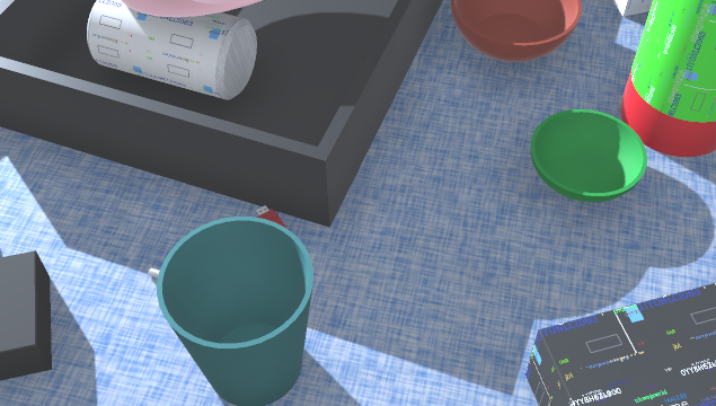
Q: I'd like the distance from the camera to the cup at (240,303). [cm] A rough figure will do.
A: 57 cm.
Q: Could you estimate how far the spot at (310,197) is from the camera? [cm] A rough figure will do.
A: 62 cm.
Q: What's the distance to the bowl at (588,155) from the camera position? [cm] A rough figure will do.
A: 67 cm.
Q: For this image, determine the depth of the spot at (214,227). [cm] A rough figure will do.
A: 51 cm.
